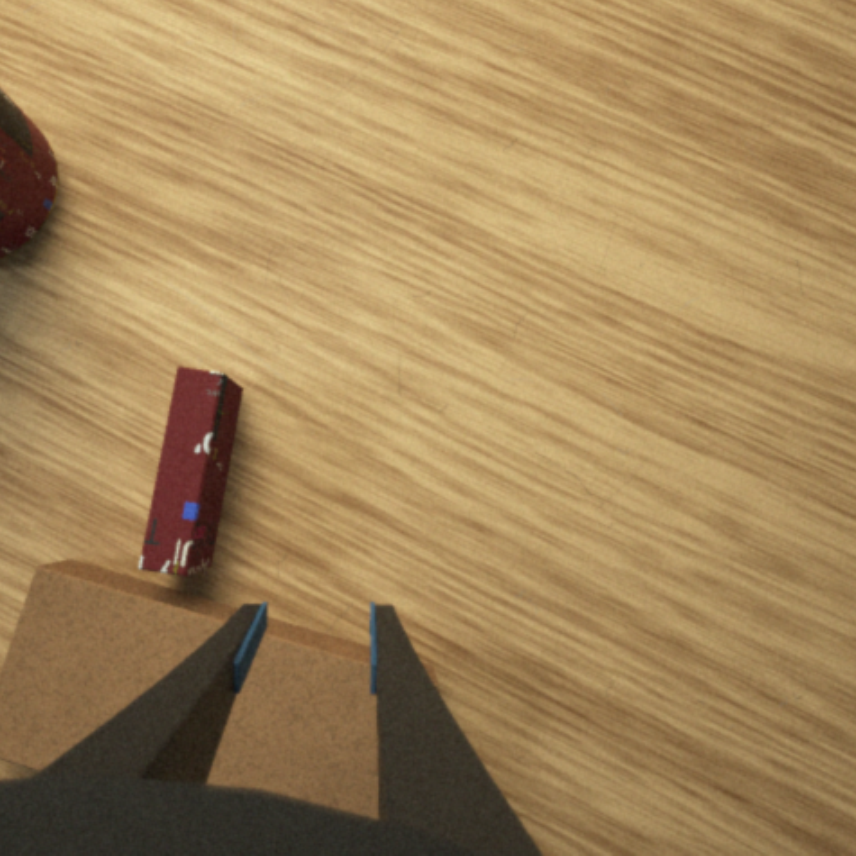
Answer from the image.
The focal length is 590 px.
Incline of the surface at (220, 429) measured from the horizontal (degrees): 89
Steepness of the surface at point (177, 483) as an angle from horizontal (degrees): 0
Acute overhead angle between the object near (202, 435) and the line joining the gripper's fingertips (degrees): 82
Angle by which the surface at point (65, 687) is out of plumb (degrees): 90
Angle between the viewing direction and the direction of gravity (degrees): 8
